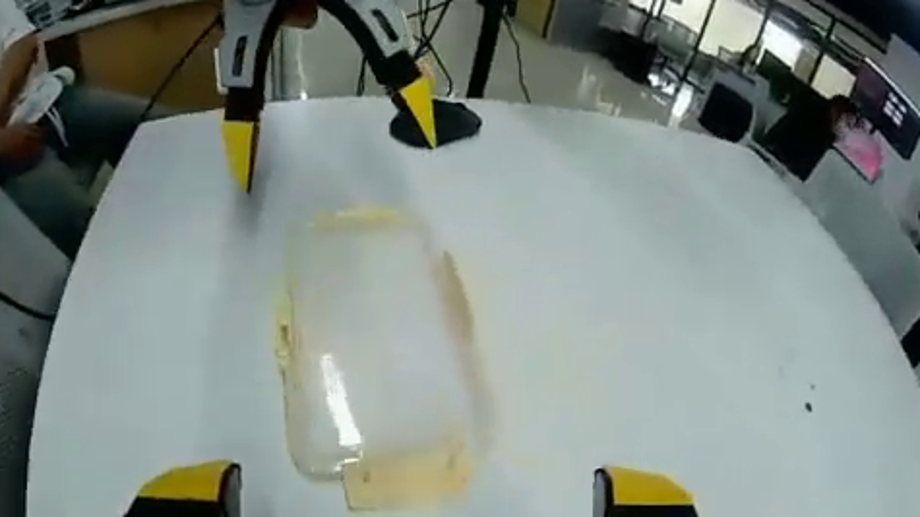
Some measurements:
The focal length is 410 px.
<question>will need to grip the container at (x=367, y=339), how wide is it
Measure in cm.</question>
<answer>11.4 cm</answer>
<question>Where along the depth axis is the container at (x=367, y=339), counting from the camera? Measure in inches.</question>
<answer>9.3 in</answer>
